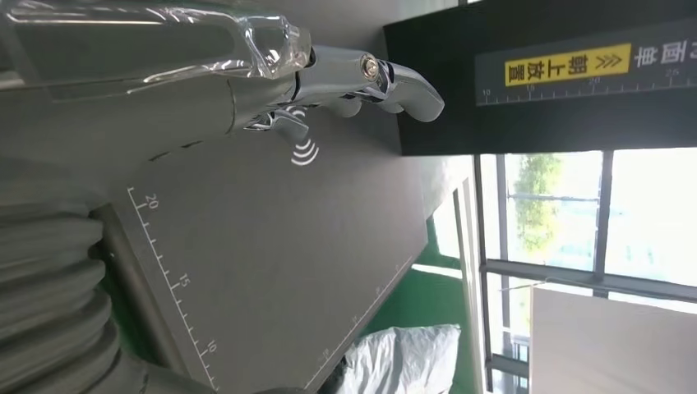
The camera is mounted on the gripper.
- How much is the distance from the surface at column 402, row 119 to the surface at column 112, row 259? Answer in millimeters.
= 296
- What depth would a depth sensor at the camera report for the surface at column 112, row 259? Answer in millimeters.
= 157
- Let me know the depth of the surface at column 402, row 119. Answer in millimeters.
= 378
